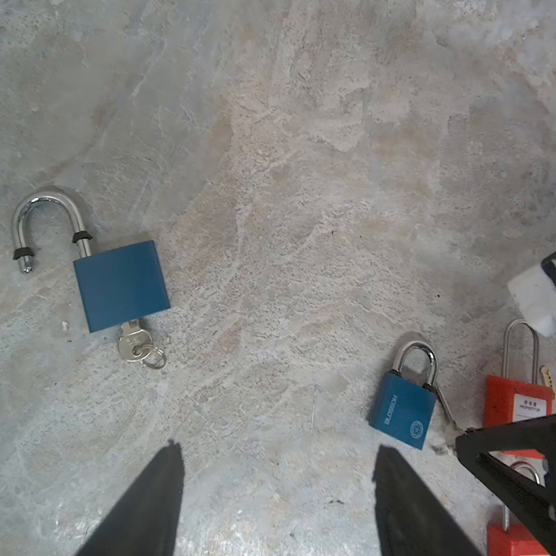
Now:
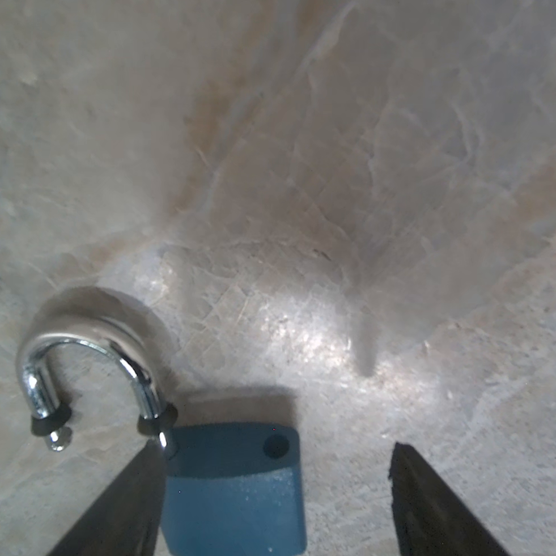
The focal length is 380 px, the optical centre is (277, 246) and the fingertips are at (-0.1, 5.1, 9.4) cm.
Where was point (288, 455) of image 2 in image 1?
[149, 242]
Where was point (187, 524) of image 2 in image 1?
[99, 287]
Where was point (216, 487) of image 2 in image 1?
[114, 256]
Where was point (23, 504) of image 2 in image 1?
out of view
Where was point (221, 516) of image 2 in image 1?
[119, 279]
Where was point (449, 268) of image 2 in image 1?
[199, 158]
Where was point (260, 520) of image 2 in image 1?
[143, 276]
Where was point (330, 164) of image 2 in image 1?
[144, 126]
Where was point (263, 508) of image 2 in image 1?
[144, 266]
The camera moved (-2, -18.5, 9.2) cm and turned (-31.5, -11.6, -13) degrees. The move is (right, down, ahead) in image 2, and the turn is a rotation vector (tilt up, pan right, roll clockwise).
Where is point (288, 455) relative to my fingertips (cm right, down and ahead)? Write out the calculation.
Match in image 1: (149, 242)
Lens distortion: small
Corrected for the turn = (149, 242) rotated by (31.5, 11.6, 13) degrees = (246, -11)
Shift in y = -11 - 455 = -466 px
Pixels from centre = -11 - 246 = -257 px
Depth = (focal length · move down - pixels from centre · move ahead) / shift = (380 · (-18.5) - (-257) · 9.2) / (-466) = (-7030 - (-2364.4)) / (-466) = -4665.6 / (-466) = 10.0 cm
Right of the camera ≈ 0.3 cm
Down from the camera ≈ 5.1 cm
Offset = (right, down, depth) - fingertips = (0.3, 5.1, 10.0) - (-0.1, 5.1, 9.4) = (0.4, 0.0, 0.6) cm
If I closed now, would that point be between the fingertips? maybe
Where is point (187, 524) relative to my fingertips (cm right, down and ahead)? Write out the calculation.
Match in image 1: (99, 287)
Lens distortion: small
Corrected for the turn = (99, 287) rotated by (31.5, 11.6, 13) degrees = (191, 36)
Shift in y = 36 - 524 = -488 px
Pixels from centre = 36 - 246 = -210 px
Depth = (focal length · move down - pixels from centre · move ahead) / shift = (380 · (-18.5) - (-210) · 9.2) / (-488) = (-7030 - (-1932)) / (-488) = -5098 / (-488) = 10.4 cm
Right of the camera ≈ -2.5 cm
Down from the camera ≈ 7.0 cm
Offset = (right, down, depth) - fingertips = (-2.5, 7.0, 10.4) - (-0.1, 5.1, 9.4) = (-2.4, 1.9, 1.0) cm
If I closed now, would that point be between the fingertips? no
